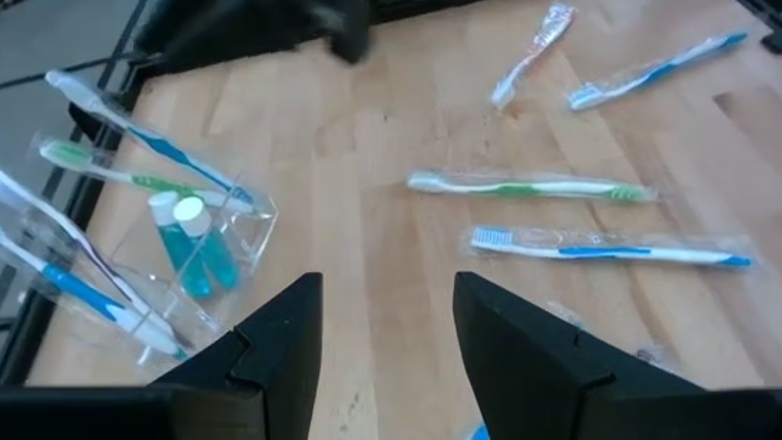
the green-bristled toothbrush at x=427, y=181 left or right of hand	right
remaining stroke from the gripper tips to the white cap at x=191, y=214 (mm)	218
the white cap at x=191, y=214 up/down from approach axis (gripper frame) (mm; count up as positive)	-65
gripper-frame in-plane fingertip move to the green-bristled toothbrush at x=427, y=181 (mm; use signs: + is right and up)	(66, -68)
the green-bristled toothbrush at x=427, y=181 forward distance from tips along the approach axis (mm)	311
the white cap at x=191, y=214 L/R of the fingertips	left
